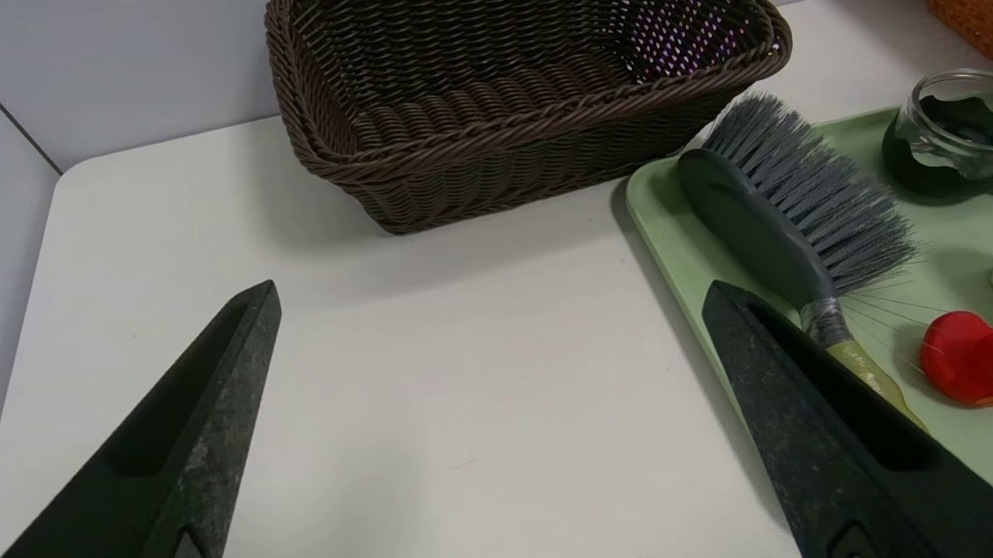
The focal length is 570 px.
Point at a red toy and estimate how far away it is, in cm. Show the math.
Position in the image: (966, 349)
Opposite edges: (966, 311), (966, 405)
Size in pixels = 405 - 311 = 94 px
Actual size ≈ 4.9 cm
Depth = focal length · actual size / size in pixels = 570 · 4.9 / 94 = 29.7 cm
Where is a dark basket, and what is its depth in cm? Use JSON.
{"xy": [468, 107], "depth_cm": 45.5}
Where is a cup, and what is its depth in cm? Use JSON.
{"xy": [946, 142], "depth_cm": 33.7}
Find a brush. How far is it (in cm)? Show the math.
Position in the image: (797, 210)
Opposite edges: (789, 303), (894, 206)
Size in pixels = √((894 - 789)² + (303 - 206)²) = 143 px
Actual size ≈ 8.0 cm
Depth = focal length · actual size / size in pixels = 570 · 8.0 / 143 = 31.9 cm
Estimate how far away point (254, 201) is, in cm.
43.9
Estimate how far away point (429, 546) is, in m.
0.29
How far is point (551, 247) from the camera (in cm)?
38.4
